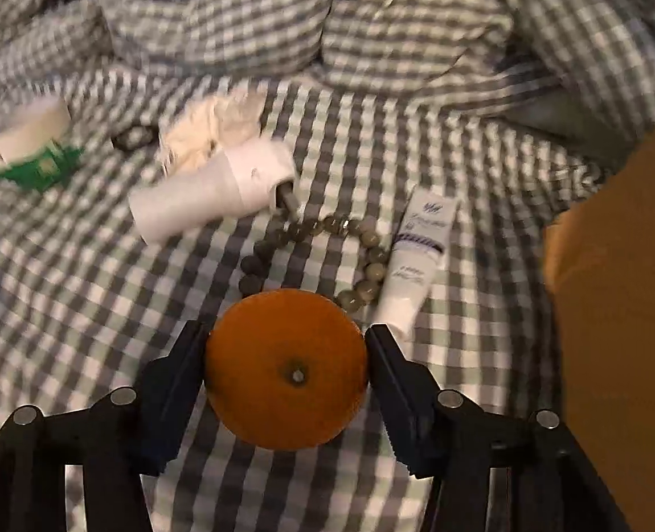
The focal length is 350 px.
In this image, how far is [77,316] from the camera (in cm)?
15.9

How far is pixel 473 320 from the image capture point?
0.189m

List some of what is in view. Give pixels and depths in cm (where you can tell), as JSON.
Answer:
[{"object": "white bottle", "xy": [208, 198], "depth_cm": 19.0}, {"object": "brown cardboard box", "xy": [641, 312]}]

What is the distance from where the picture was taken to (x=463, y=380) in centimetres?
16.7

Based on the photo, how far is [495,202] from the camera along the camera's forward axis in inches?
9.73

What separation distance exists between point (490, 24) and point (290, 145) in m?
0.203

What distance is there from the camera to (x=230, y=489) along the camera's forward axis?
0.421ft

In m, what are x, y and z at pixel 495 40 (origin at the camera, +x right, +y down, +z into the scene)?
(0.151, -0.186, 0.230)

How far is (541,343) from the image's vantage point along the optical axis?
0.180 metres

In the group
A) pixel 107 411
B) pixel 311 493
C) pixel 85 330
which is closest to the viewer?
pixel 107 411

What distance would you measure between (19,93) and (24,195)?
8.16 inches

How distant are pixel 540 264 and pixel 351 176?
148 mm

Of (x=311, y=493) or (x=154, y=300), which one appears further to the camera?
(x=154, y=300)

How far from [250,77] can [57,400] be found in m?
0.308

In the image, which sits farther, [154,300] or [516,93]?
[516,93]

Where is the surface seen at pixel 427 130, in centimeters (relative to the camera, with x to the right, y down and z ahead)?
(8.5, -11.0, 26.9)

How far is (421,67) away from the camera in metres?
0.263

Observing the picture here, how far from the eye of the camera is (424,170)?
0.252 m
